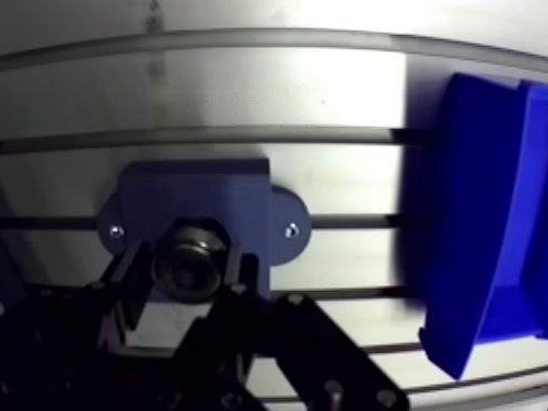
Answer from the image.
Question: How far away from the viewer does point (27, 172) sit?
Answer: Somewhere near 21.6 centimetres.

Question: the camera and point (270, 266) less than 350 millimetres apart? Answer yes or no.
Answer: yes

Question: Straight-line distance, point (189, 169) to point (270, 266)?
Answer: Around 6.9 centimetres, point to point.

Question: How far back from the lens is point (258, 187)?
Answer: 19.8 centimetres from the camera.

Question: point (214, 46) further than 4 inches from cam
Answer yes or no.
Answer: yes

